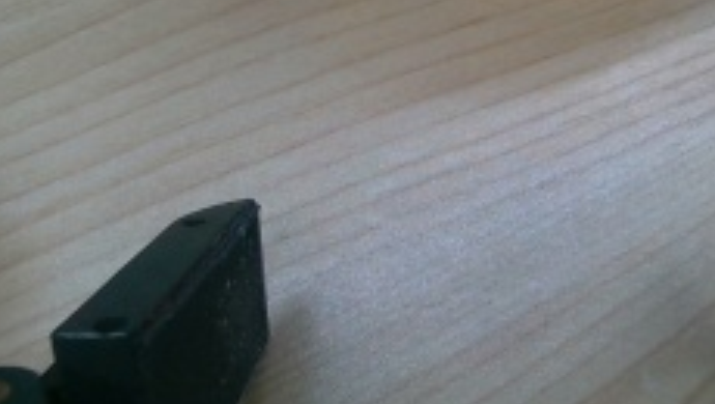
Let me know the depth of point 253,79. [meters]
About 0.133 meters
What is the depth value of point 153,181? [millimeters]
About 124 millimeters
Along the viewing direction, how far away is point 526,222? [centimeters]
About 11.3 centimeters
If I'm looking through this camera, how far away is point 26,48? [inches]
About 5.6 inches
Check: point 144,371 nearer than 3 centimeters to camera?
No
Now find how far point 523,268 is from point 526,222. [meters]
About 0.009 meters
